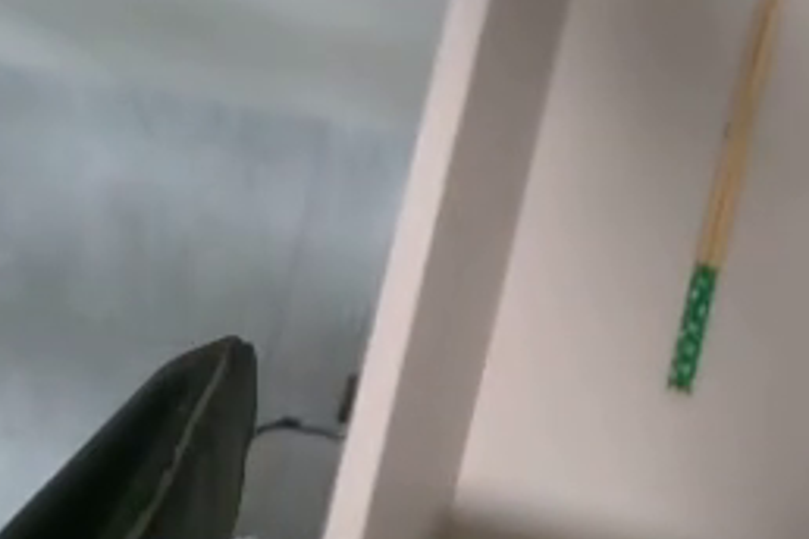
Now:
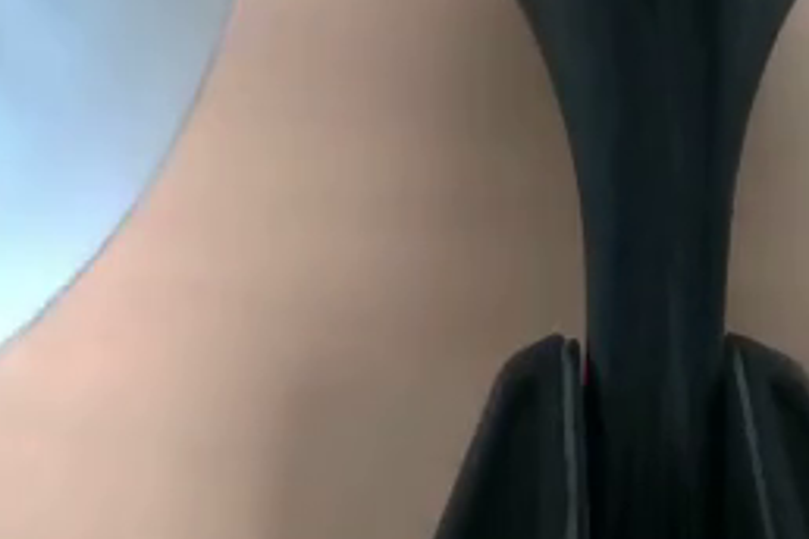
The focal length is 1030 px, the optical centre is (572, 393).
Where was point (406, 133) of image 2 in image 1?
out of view
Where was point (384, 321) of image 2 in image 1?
out of view
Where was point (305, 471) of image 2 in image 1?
out of view
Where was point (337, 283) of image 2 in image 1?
out of view
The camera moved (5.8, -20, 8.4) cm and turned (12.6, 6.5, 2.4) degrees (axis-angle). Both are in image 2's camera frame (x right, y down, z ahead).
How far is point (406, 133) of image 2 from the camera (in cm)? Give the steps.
In image 1: out of view, so can't triangulate
Depth by eye ~ 15.3 cm
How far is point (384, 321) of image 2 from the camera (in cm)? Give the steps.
In image 1: out of view, so can't triangulate
Depth by eye ~ 14.5 cm
